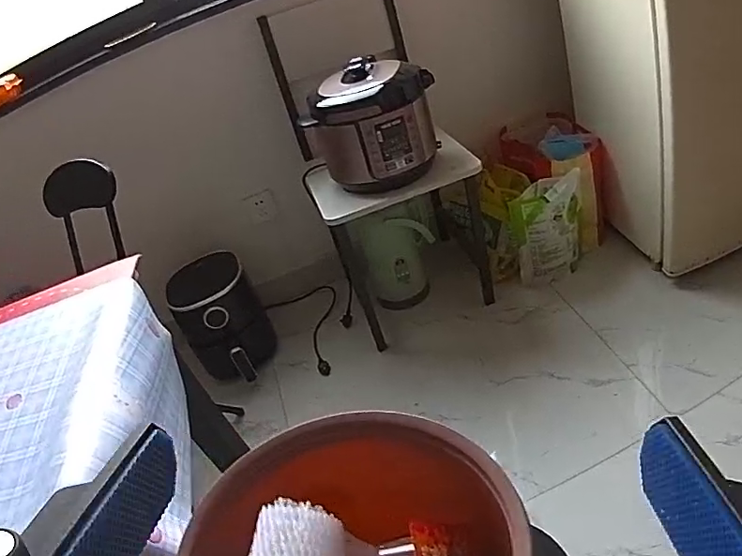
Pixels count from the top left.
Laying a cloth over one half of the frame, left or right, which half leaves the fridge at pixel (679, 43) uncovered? left
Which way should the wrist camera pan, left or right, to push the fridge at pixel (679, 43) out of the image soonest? left
